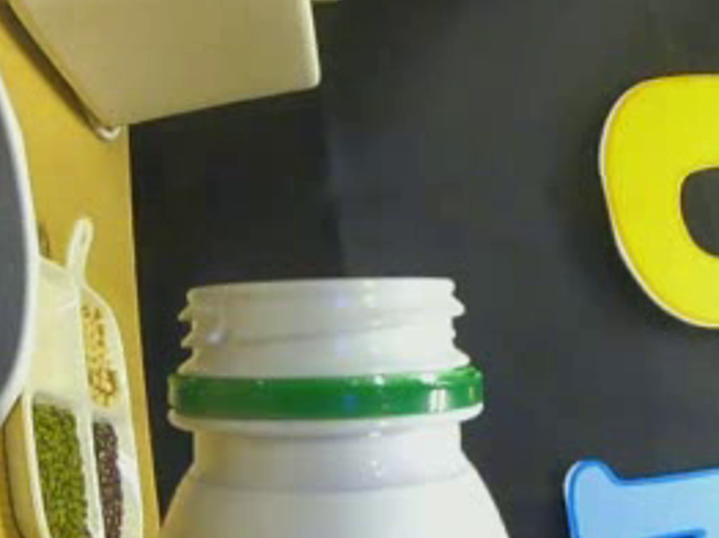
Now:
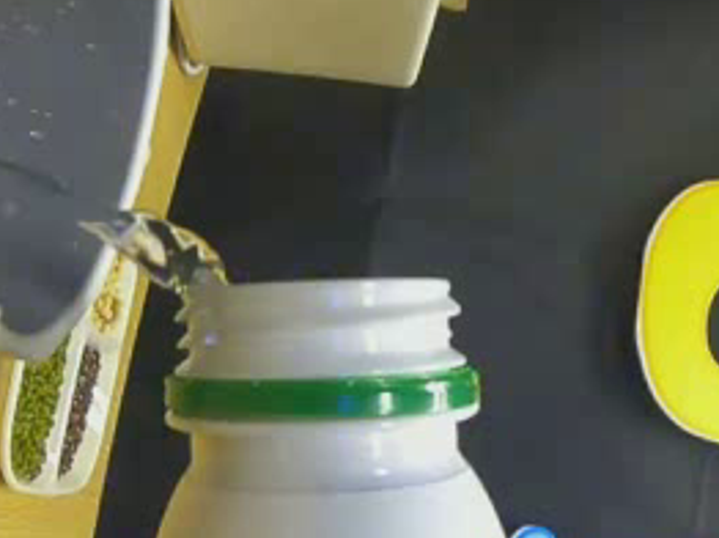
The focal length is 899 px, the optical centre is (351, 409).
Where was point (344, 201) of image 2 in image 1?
[301, 208]
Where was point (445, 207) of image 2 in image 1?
[397, 184]
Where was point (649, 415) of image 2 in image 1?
[657, 322]
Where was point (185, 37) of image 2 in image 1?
[86, 107]
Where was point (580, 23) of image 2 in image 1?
out of view
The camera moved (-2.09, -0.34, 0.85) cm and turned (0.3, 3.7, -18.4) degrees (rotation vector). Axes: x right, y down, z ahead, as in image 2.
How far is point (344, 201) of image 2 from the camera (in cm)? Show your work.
In image 1: (301, 208)
Lens distortion: too large to triangulate
Estimated depth ≈ 66.0 cm
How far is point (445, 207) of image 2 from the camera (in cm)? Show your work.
In image 1: (397, 184)
Lens distortion: too large to triangulate
Estimated depth ≈ 66.5 cm
